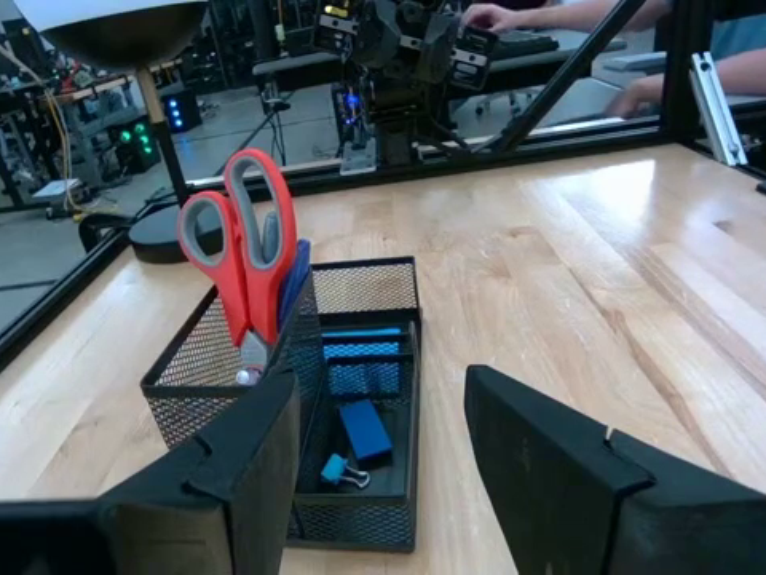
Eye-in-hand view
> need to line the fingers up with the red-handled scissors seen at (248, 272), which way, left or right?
left
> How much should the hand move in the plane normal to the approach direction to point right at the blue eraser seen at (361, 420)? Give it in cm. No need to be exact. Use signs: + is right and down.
1, 12
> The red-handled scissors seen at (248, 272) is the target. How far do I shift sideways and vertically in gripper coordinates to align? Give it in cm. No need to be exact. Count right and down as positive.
-5, 3
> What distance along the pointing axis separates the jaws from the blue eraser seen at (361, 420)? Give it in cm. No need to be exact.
17
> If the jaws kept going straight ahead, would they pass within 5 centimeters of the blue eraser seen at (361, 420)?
no
